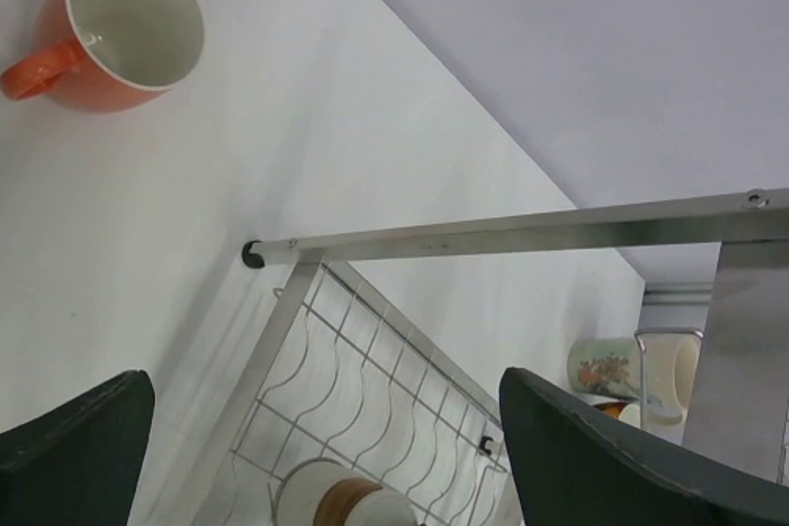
[INFO] end effector approach offset of the mug at 118,38: 0.31 m
[INFO] the mug at 118,38 offset from gripper (L/R): Left: 0.14 m
